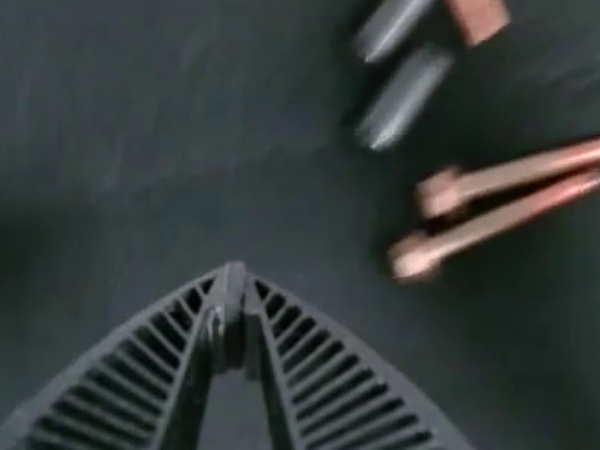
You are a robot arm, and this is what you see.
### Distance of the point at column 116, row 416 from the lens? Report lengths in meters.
0.092

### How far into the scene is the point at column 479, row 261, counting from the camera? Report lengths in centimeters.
23.0

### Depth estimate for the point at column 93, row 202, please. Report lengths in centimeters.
24.2

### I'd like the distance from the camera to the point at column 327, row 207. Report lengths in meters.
0.236

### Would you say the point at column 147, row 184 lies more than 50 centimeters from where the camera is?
No

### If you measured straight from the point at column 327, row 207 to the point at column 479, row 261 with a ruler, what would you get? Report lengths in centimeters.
5.5

